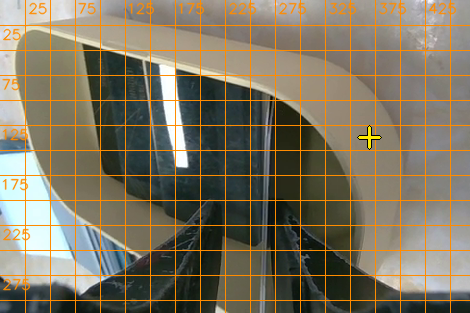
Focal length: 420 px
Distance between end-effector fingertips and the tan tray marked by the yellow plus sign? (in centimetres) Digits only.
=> 5.2
